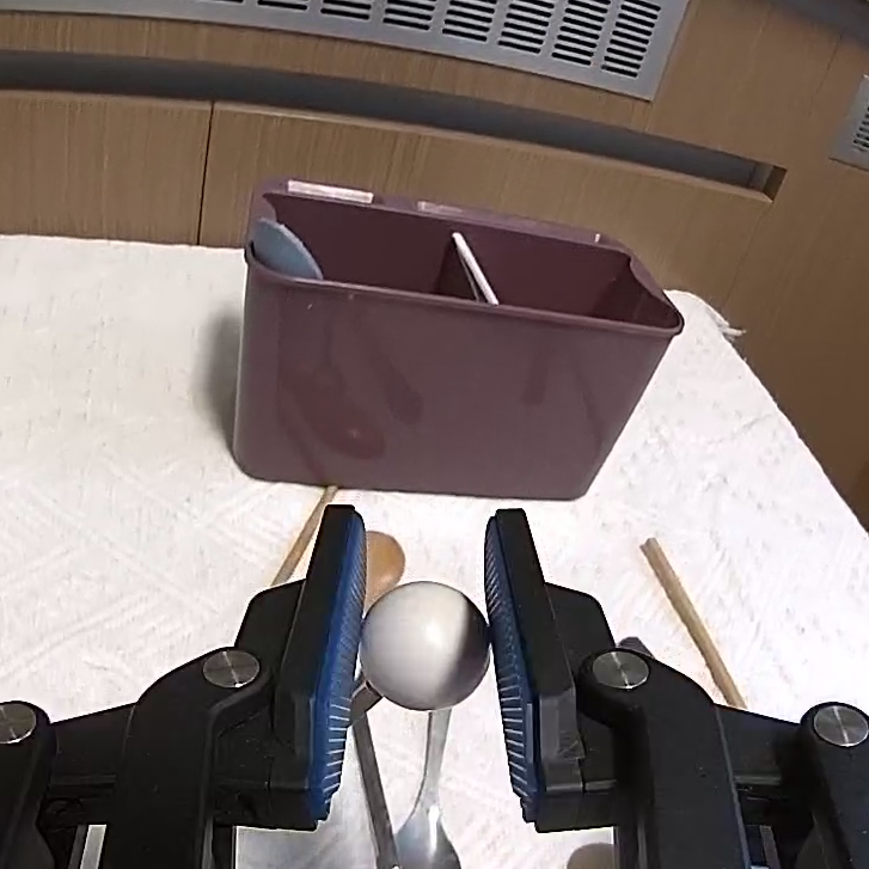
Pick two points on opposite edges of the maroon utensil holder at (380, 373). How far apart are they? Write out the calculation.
True size ~ 13.3 cm
Opposite edges: (441, 493), (472, 211)
Size in pixels = sqrt((472 - 441)**2 + (493 - 211)**2) = 284 px
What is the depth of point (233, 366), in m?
0.380
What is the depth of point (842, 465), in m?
0.845
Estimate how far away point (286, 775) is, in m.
0.064
